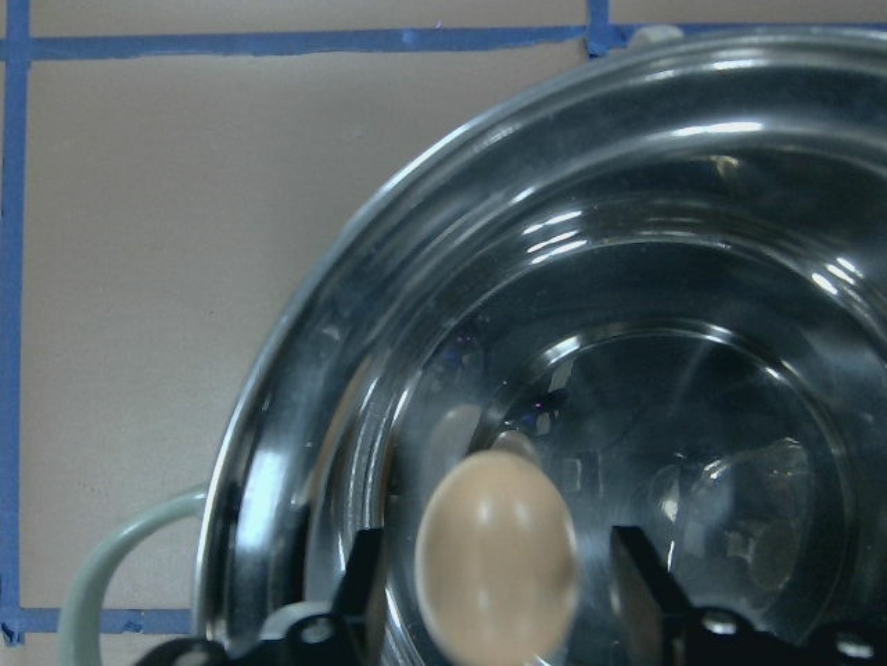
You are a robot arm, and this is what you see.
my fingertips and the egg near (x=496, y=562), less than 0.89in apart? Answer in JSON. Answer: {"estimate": true}
